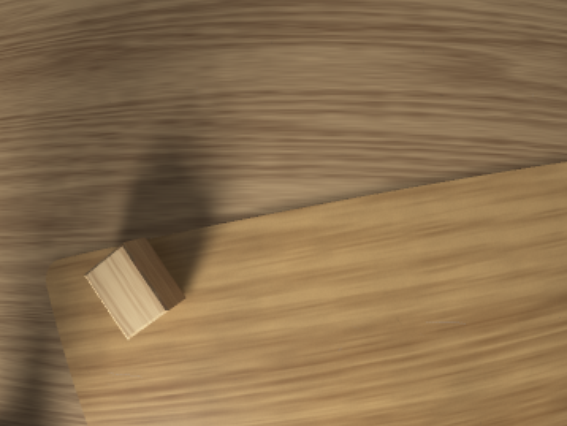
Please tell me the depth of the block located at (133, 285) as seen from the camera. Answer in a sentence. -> I'd estimate 216 mm.
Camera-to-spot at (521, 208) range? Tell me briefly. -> About 223 mm from the camera.
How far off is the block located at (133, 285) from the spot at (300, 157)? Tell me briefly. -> Roughly 98 mm.
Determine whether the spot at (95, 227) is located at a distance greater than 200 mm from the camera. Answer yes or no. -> Yes
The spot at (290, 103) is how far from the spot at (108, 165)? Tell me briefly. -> About 99 mm.
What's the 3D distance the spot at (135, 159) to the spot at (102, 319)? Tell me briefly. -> Best guess: 87 mm.
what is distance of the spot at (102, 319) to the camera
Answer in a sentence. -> The depth is 249 mm.
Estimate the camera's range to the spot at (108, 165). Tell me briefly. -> 247 mm, roughly.
